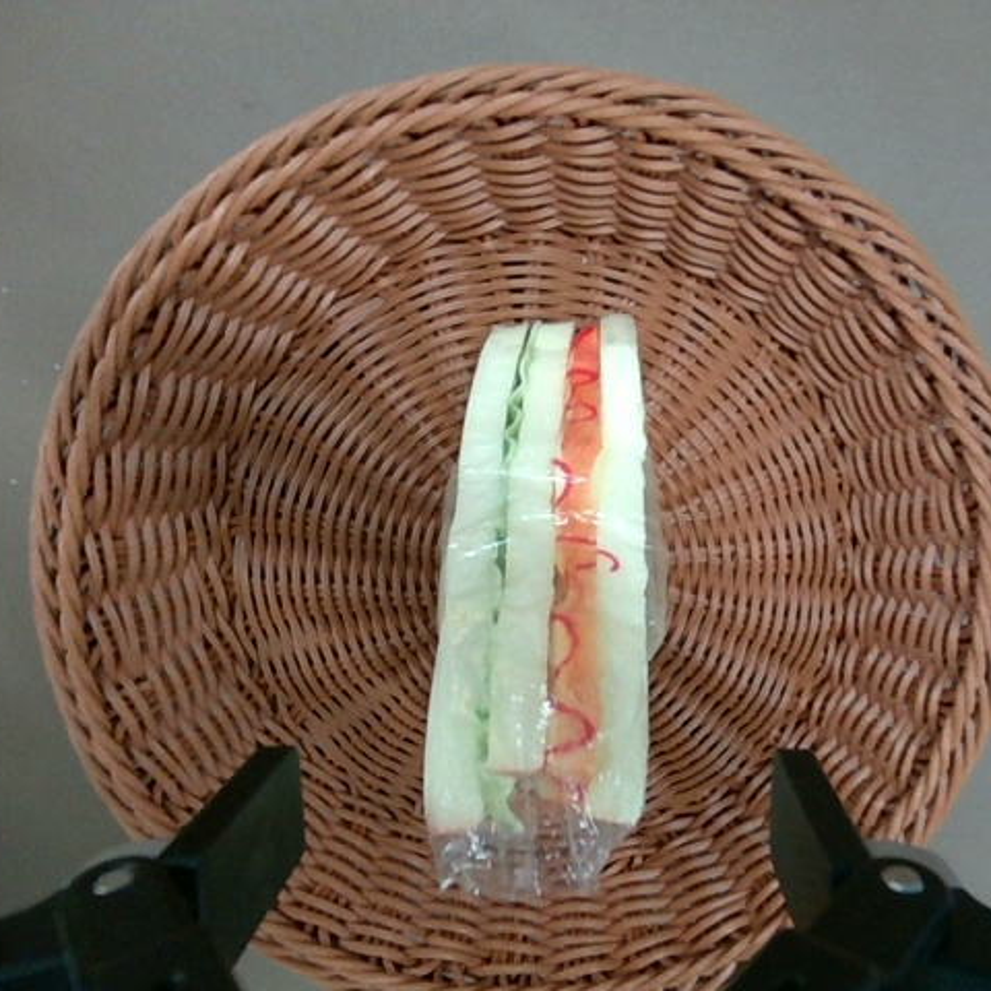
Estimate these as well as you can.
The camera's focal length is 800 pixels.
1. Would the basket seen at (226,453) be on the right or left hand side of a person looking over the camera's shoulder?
left
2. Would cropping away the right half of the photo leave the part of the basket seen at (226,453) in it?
yes
